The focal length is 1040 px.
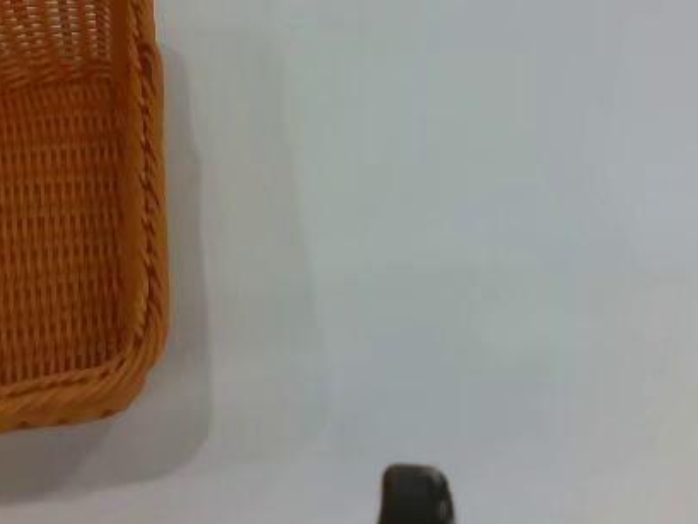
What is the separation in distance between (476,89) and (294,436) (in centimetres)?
24.0

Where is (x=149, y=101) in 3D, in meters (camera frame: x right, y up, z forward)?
(-0.101, 0.082, 0.524)

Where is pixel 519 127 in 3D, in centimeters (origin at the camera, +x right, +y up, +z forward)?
(9.7, 7.7, 59.4)

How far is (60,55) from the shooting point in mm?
625

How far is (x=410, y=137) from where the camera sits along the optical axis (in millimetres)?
593

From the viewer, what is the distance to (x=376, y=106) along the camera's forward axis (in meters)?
0.607

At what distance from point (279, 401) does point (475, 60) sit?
0.248 metres

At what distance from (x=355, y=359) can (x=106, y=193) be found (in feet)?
0.577

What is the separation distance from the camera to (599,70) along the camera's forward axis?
0.615 meters

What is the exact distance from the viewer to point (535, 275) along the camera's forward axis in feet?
1.772

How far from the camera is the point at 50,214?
1.875 ft

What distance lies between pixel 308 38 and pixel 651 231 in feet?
0.776

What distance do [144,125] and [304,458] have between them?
18.1cm

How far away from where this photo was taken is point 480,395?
1.655ft

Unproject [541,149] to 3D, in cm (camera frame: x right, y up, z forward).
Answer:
(10.7, 6.3, 58.5)

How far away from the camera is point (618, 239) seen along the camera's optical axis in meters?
0.550

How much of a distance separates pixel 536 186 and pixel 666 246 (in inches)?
2.91

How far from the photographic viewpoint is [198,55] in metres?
0.635
